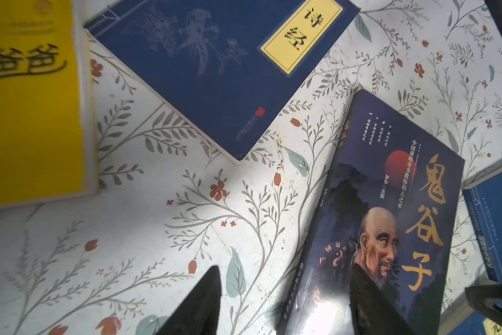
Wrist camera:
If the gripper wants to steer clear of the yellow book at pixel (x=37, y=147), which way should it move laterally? right
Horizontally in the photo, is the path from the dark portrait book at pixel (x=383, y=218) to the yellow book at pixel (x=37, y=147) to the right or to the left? left
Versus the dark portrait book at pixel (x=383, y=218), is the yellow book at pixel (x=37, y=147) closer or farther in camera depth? closer
